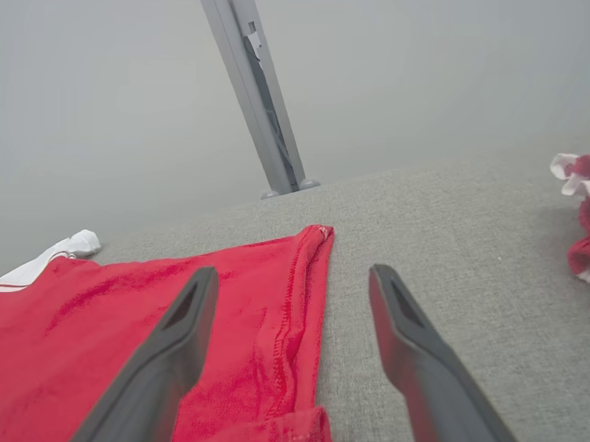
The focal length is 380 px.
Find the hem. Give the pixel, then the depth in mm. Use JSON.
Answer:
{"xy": [297, 304], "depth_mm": 213}

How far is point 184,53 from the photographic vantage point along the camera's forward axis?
597 mm

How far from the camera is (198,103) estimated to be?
24.99 inches

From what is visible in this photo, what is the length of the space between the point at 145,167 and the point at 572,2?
711 mm

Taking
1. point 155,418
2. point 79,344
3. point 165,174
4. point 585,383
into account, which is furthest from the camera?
point 165,174

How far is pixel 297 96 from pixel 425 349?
0.596m

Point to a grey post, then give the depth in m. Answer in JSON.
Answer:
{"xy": [249, 68], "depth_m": 0.613}

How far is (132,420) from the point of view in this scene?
0.063 m

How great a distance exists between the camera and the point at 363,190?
34.9cm

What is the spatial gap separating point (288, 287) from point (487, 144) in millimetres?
550

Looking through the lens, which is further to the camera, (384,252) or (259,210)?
(259,210)

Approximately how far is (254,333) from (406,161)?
1.739 ft

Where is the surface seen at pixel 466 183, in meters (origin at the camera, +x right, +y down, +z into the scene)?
(0.135, -0.029, 0.302)

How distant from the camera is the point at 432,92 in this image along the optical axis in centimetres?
60.6

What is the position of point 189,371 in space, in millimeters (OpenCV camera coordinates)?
(-24, 34, 83)

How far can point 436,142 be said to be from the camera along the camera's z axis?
64.7 cm

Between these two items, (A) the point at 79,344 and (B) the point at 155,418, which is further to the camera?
(A) the point at 79,344

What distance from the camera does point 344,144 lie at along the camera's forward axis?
2.167ft

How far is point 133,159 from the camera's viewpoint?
688mm
